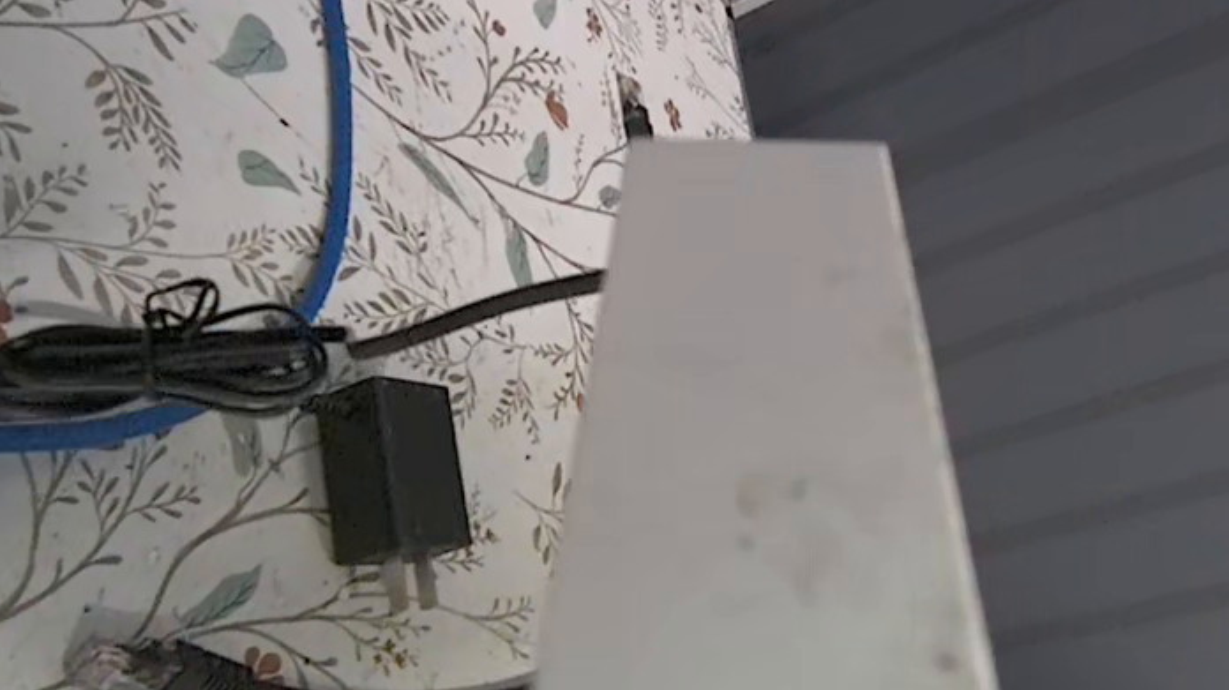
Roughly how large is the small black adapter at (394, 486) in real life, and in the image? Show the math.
True span: about 5.1 cm
Edges: (381, 377), (403, 561)
Span in the image = sqrt((403 - 381)^2 + (561 - 377)^2) = 185 px
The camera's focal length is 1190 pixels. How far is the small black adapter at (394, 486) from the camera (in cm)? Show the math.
Depth = focal length * true span / span in the image = 1190 * 5.1 / 185 = 32.8 cm
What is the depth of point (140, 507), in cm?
29.9
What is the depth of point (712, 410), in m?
0.07
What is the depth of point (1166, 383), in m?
0.68
